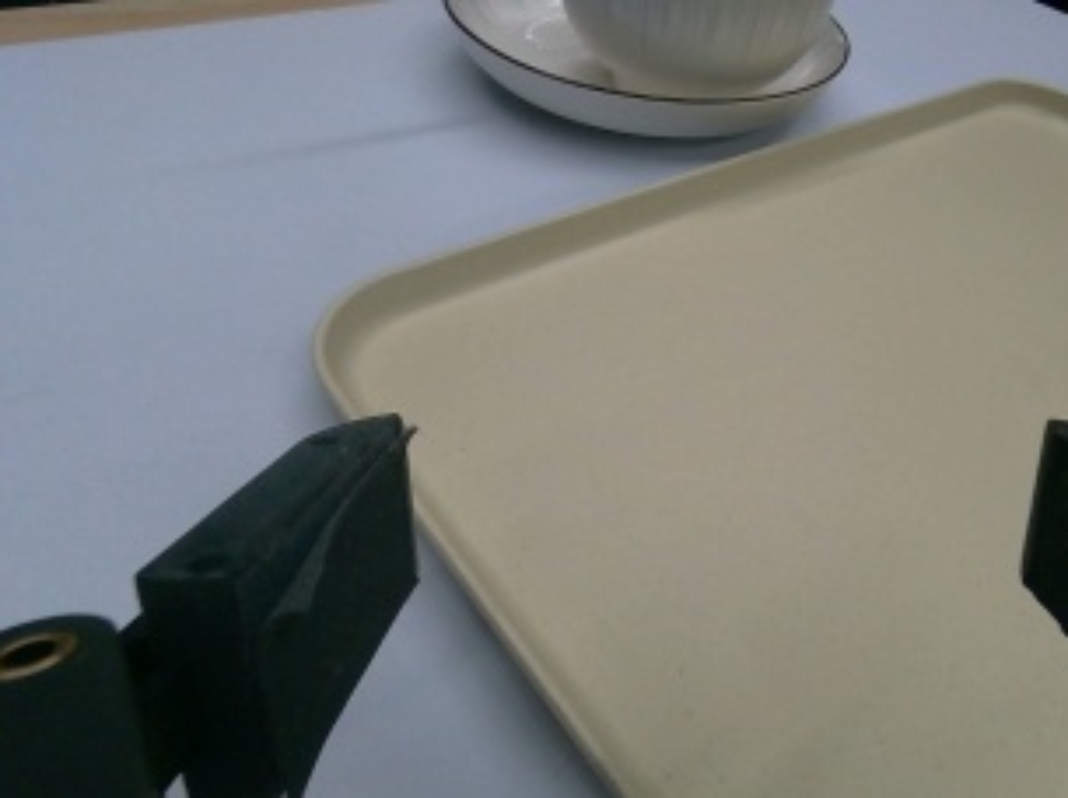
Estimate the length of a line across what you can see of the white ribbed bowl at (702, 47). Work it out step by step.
Actual size ≈ 8.6 cm
Edge pixels: (590, 47), (810, 47)
Size in pixels = 810 - 590 = 220 px
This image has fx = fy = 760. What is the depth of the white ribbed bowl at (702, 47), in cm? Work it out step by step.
Distance = focal length × actual size / size in pixels = 760 × 8.6 / 220 = 29.7 cm
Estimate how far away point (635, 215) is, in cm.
26.5
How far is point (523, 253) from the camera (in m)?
0.24
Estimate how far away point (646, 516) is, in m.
0.19
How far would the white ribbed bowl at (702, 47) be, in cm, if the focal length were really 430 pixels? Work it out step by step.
Distance = focal length × actual size / size in pixels = 430 × 8.6 / 220 = 16.8 cm
